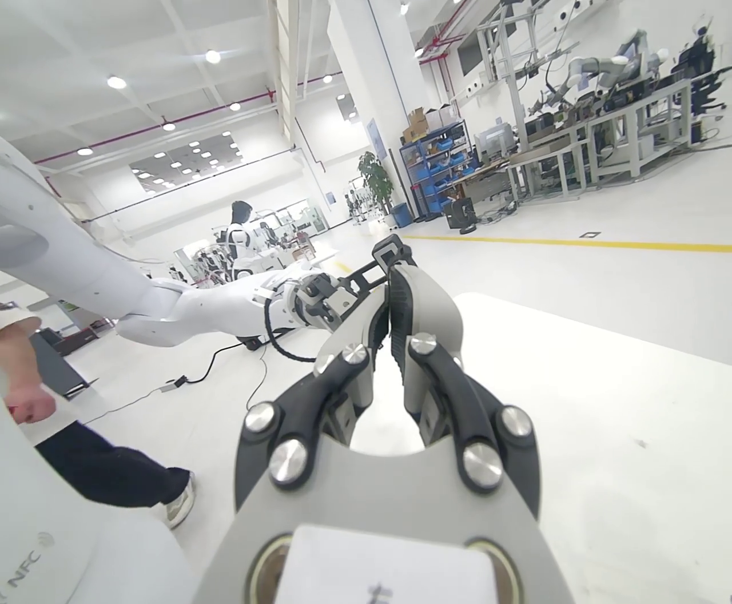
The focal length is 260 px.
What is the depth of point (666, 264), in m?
1.529
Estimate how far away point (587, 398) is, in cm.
38.1
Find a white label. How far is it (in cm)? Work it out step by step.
Pixel: (331, 565)
Endpoints: (285, 564), (491, 564)
Size in the image = 491 - 285 = 206 px
Physical size ≈ 3.6 cm
Distance = focal length * physical size / size in the image = 260 * 3.6 / 206 = 4.5 cm
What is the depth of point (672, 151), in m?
2.993
